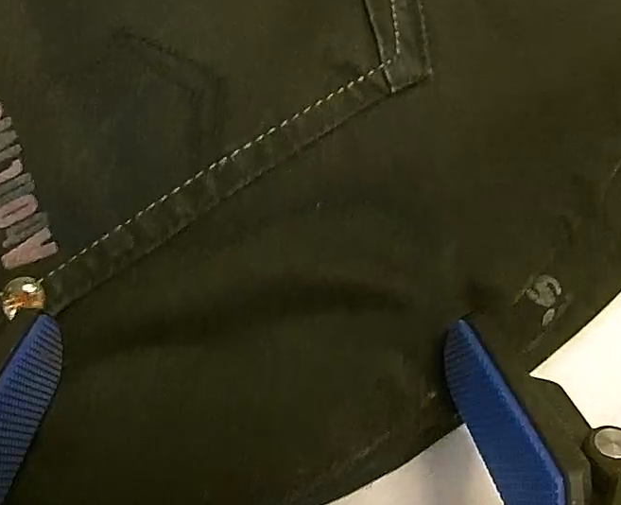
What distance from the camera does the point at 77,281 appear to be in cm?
10.9

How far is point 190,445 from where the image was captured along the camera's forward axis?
109 mm

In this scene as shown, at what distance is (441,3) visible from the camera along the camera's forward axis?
0.133 m

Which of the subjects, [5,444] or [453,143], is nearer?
[5,444]

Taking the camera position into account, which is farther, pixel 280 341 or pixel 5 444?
pixel 280 341

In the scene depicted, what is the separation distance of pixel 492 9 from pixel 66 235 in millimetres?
117

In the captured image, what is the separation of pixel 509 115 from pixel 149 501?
11.7cm

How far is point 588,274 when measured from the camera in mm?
131

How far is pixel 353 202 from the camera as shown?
0.122 meters

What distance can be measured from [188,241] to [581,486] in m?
0.084

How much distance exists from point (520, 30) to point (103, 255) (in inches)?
4.55

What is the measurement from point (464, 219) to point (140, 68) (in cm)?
7.9

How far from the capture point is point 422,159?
12.6cm

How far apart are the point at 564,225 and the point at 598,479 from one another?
7.3 centimetres

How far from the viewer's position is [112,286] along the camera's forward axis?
11.0cm

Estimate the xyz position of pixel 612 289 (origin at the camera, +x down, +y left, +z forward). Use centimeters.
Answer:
(1.1, -7.7, 13.3)

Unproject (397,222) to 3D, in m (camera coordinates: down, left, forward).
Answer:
(-0.006, -0.019, 0.123)

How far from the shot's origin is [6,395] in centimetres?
8.2

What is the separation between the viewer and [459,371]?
0.111m

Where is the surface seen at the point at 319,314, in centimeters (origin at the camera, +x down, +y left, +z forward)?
(1.3, -0.2, 11.7)

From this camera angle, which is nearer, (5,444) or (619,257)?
(5,444)
